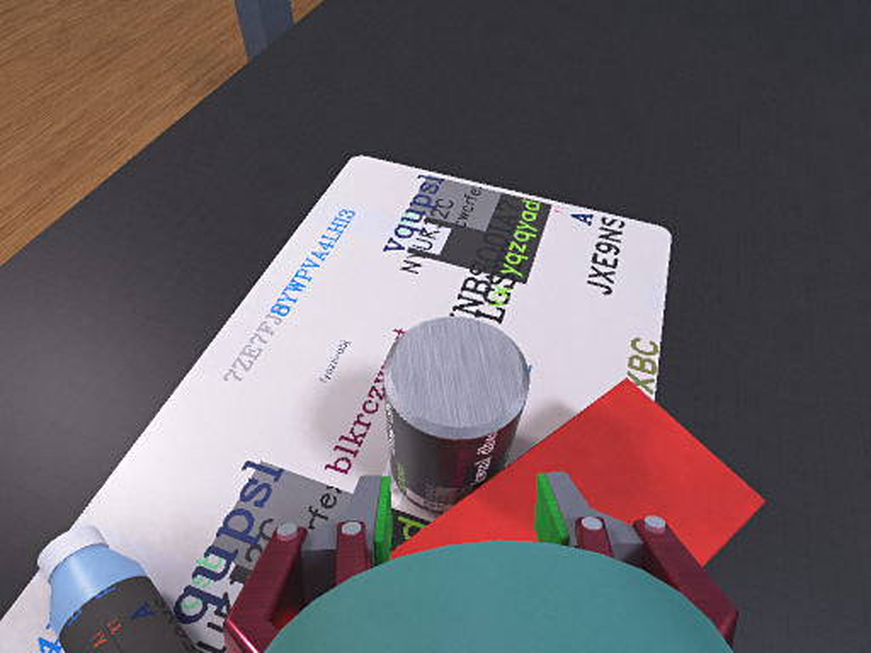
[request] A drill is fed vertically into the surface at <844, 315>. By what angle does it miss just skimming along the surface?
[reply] 90 degrees.
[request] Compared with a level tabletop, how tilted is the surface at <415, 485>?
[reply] 90 degrees.
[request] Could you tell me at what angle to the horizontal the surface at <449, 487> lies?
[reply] 90 degrees.
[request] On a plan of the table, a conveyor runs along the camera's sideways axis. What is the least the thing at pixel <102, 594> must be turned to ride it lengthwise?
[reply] 44 degrees.
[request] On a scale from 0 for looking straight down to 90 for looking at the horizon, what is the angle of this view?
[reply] 38 degrees.
